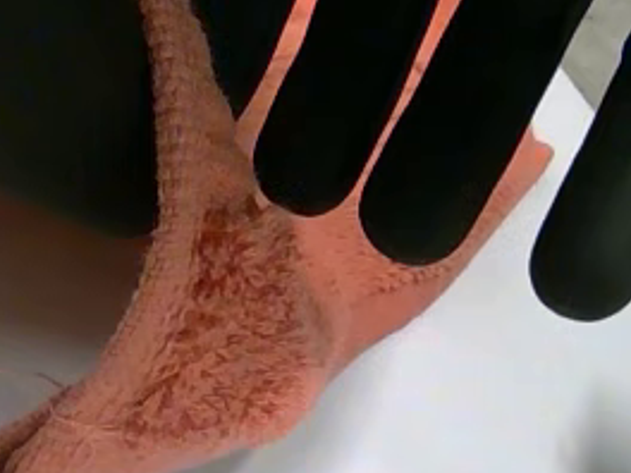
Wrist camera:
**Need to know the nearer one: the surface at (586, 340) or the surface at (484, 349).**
The surface at (484, 349).

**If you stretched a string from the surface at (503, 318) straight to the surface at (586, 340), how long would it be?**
2.5 inches.

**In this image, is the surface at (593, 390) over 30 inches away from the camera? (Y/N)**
N.

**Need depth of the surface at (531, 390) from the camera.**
12.4 inches.

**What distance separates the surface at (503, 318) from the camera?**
13.1 inches.

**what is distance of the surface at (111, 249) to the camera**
8.1 inches.

